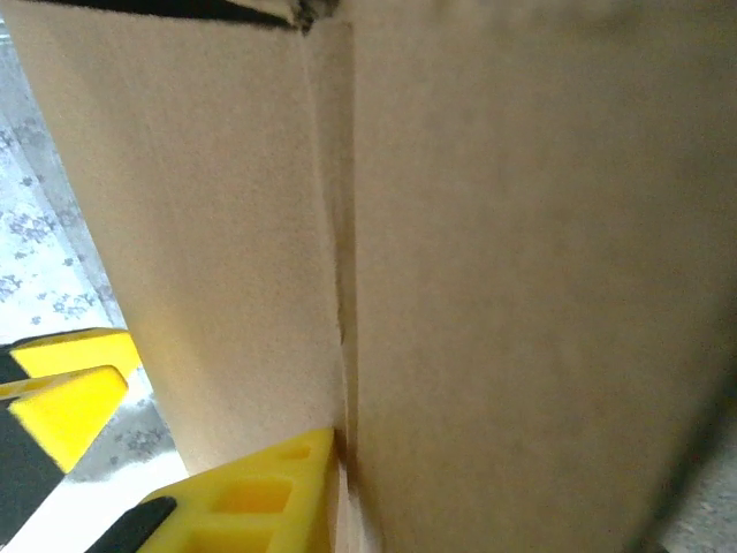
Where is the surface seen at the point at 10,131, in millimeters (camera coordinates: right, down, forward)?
(-471, -190, 583)

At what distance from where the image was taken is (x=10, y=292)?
0.585 meters

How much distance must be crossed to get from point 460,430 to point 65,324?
0.713 metres

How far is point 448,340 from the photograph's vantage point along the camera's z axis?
63mm

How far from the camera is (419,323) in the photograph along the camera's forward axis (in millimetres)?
66

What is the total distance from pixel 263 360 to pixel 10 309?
0.647 m

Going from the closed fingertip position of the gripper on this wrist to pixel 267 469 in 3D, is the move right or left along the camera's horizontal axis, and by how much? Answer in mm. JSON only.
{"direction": "left", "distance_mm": 18}

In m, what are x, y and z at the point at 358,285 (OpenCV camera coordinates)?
(-0.002, 0.001, 0.074)

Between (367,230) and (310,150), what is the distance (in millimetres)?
15

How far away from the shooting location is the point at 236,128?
82 millimetres

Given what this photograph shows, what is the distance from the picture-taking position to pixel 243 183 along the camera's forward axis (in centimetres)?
8.8

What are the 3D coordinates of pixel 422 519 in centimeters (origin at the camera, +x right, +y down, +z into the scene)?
(0.9, 4.1, 7.5)

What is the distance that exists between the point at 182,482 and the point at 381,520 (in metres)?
0.040

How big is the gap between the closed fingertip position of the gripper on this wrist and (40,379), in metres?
0.168

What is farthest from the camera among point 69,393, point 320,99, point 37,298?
point 37,298

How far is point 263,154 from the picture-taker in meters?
0.080

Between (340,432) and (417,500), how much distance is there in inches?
1.02

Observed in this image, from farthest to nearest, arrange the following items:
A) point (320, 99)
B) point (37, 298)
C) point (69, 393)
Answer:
point (37, 298), point (69, 393), point (320, 99)

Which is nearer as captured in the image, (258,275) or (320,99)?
(320,99)

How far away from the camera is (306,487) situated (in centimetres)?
6.7

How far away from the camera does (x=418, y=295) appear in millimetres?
65

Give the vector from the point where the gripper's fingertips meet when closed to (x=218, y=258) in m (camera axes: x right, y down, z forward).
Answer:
(-0.038, -0.040, 0.017)

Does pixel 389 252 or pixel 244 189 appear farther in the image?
pixel 244 189

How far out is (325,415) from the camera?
0.099 meters

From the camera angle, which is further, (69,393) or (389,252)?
(69,393)

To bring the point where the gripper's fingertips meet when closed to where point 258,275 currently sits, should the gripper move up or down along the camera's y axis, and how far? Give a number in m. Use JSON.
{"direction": "up", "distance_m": 0.036}
